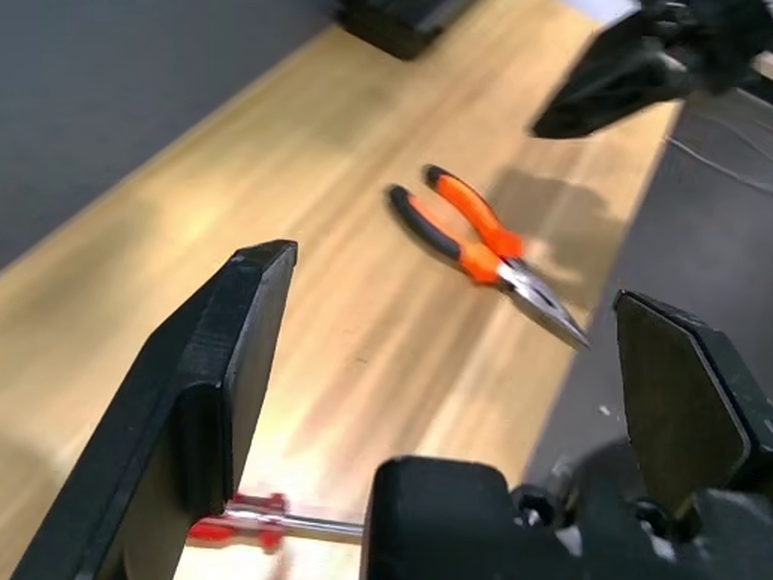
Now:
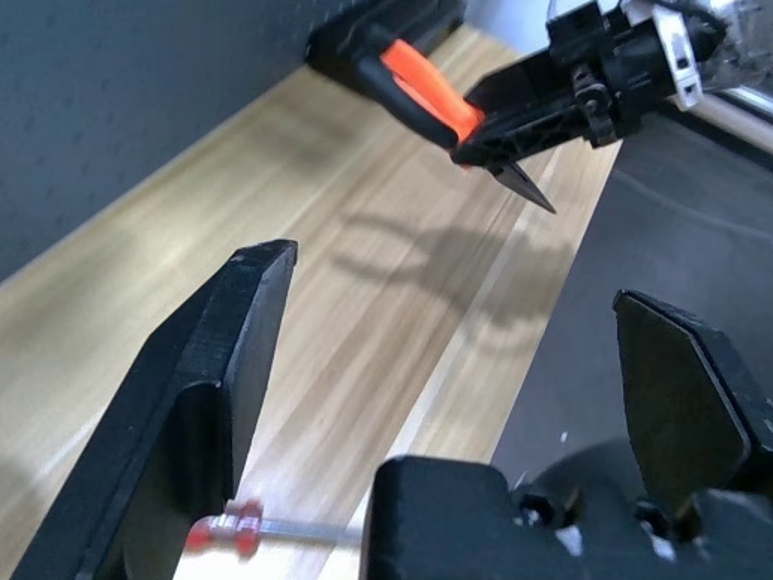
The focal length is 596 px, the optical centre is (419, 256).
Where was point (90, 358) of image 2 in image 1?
[111, 337]
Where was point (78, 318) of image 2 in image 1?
[99, 294]
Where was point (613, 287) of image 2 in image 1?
[659, 256]
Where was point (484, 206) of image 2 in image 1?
[529, 173]
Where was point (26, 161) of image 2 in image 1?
[36, 129]
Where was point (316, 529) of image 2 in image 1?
[343, 524]
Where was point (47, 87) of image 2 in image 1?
[53, 49]
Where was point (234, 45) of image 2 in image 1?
[259, 1]
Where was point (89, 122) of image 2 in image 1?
[102, 86]
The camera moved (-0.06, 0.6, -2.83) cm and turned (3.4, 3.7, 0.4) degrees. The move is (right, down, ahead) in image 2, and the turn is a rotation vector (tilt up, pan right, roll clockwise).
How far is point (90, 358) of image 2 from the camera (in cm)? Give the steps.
In image 1: (111, 337)
Lens distortion: small
Without the rotation = (111, 337) rotated by (-3.4, -3.7, -0.4) degrees = (58, 379)
Disparity in x = 58 − 90 = -32 px
Pixels from centre = 58 − 419 = -361 px
Depth = (focal length × move right − pixels from centre × move ahead) / disparity = (596 × (-0.06) − (-361) × (-2.83)) / (-32) = (-35.76 − 1021.63) / (-32) = -1057.39 / (-32) = 33.0 cm
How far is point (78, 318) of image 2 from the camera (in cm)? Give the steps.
In image 1: (99, 294)
Lens distortion: small
Without the rotation = (99, 294) rotated by (-3.4, -3.7, -0.4) degrees = (46, 334)
Disparity in x = 46 − 78 = -32 px
Pixels from centre = 46 − 419 = -373 px
Depth = (focal length × move right − pixels from centre × move ahead) / disparity = (596 × (-0.06) − (-373) × (-2.83)) / (-32) = (-35.76 − 1055.59) / (-32) = -1091.35 / (-32) = 34.1 cm
